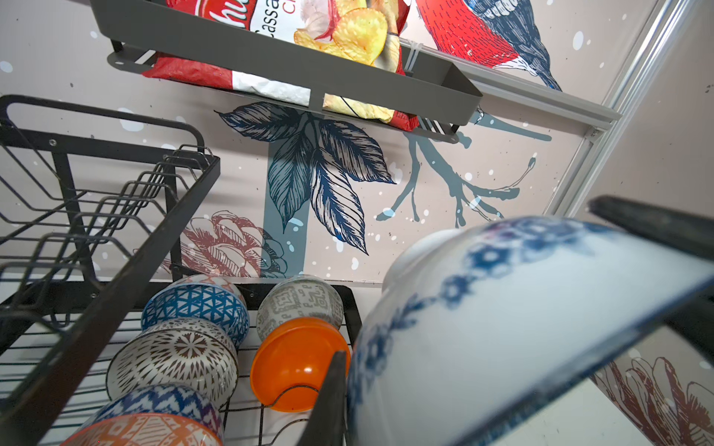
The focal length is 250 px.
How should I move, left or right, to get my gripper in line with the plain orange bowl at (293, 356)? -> left
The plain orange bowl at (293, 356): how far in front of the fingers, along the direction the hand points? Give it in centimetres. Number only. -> 14
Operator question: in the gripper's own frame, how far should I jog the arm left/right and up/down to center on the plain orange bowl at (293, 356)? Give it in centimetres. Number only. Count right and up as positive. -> [-7, -19]
